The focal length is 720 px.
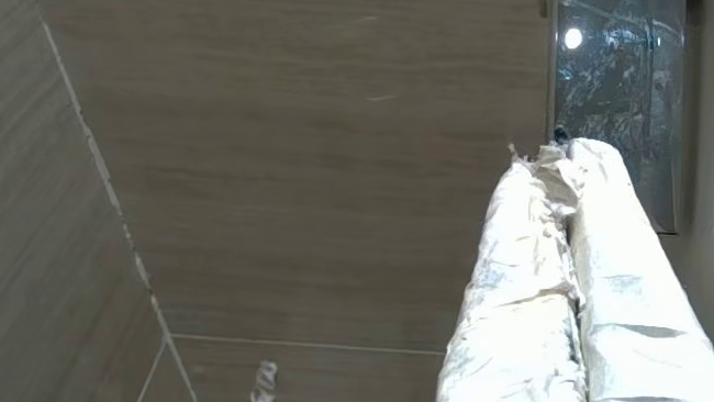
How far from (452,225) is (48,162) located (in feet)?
0.86

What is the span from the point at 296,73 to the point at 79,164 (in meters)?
0.18

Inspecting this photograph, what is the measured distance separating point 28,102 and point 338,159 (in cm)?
18.5

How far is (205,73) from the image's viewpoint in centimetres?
45.5

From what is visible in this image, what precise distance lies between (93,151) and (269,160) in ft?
0.37

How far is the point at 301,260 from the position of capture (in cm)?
55.1

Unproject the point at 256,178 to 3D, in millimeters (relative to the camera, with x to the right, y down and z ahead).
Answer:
(-64, -16, 504)

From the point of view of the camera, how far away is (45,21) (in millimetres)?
449

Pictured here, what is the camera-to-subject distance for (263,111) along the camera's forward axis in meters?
0.47

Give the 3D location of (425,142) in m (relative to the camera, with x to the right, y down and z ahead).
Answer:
(0.046, -0.039, 0.464)

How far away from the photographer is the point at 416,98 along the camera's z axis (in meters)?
0.44

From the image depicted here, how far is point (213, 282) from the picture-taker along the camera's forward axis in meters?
0.58

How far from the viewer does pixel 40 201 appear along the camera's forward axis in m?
0.49

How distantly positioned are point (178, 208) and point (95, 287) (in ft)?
0.28

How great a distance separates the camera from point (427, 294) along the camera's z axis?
1.811ft

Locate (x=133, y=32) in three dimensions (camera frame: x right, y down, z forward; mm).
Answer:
(-125, -98, 444)

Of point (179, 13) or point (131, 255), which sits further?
point (131, 255)

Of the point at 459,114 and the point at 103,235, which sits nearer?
the point at 459,114

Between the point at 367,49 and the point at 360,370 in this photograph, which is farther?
the point at 360,370

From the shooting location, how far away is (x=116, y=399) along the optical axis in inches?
23.20

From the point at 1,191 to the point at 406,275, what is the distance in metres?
0.26
